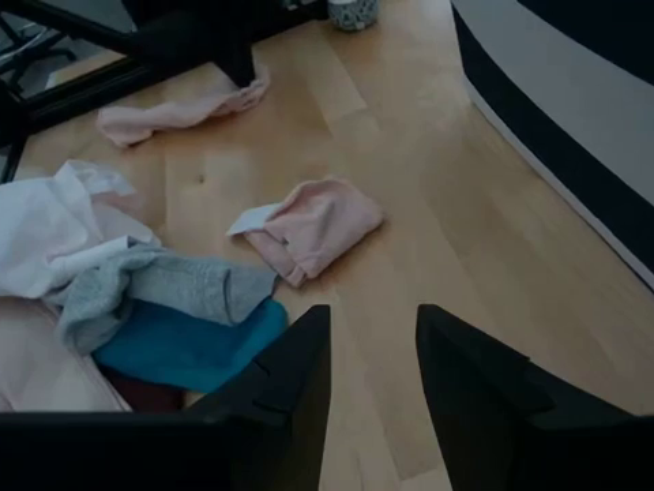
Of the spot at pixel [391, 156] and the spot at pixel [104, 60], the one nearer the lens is the spot at pixel [391, 156].
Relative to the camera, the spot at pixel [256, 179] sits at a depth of 42 cm.
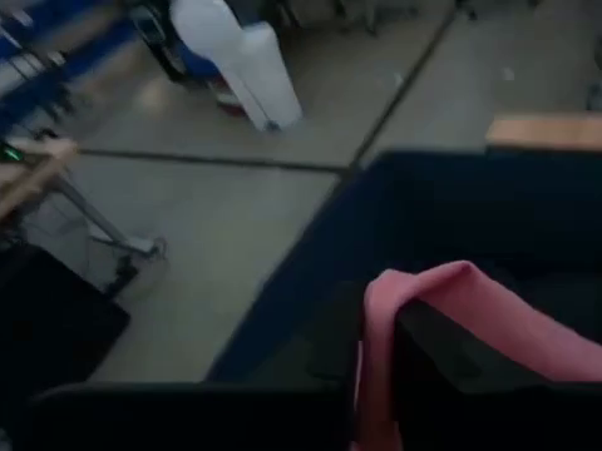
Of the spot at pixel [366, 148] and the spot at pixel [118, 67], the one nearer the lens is the spot at pixel [366, 148].
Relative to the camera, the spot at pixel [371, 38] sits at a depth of 323 cm.
